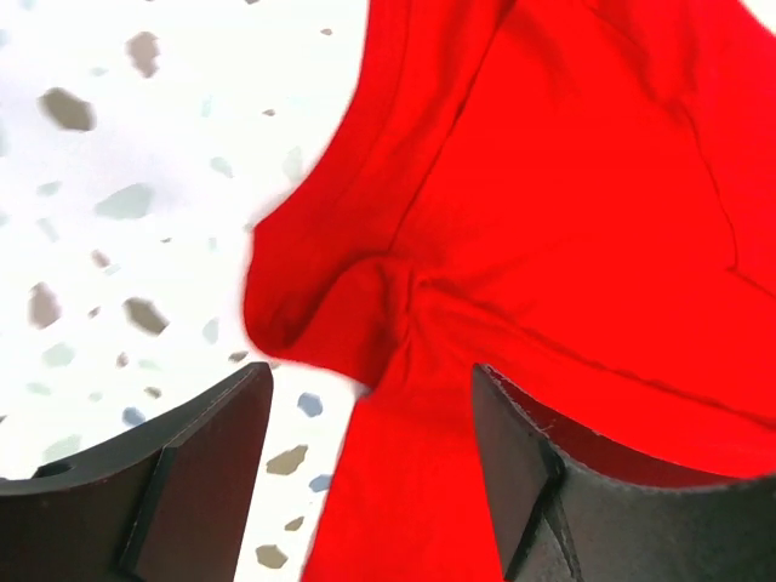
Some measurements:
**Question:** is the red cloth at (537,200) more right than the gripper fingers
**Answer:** yes

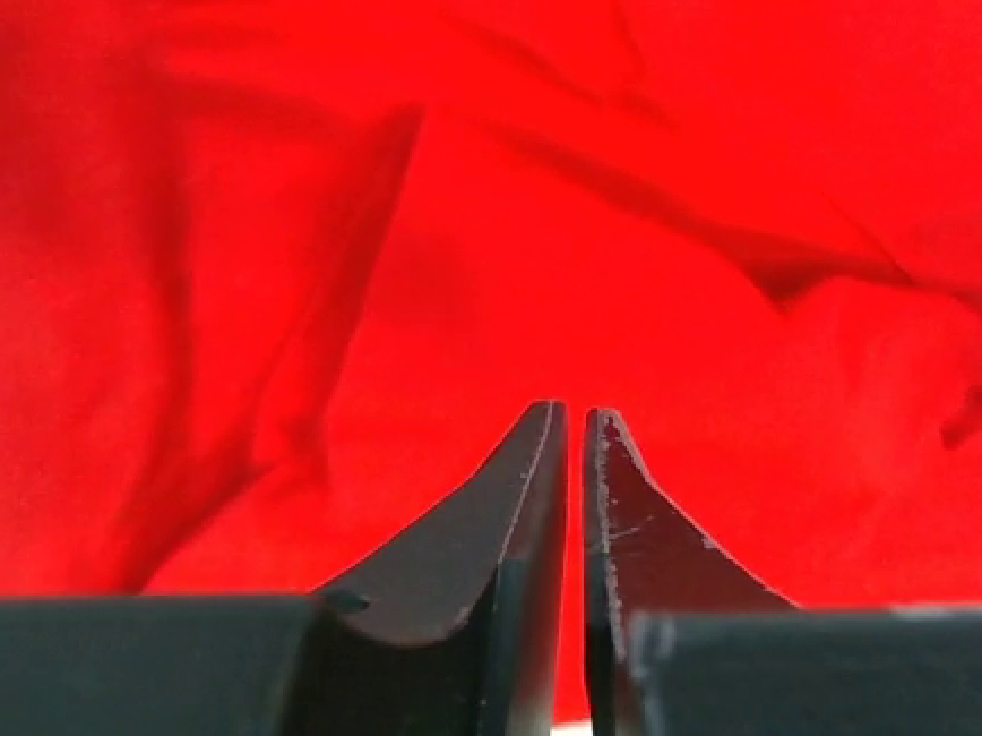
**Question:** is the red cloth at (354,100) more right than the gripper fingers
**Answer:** no

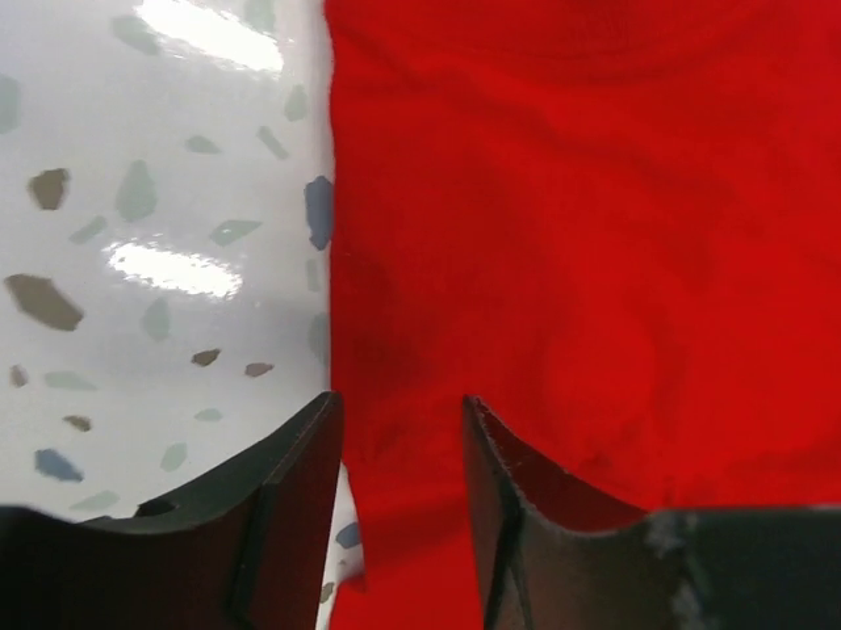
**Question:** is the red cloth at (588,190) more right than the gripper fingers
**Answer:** yes

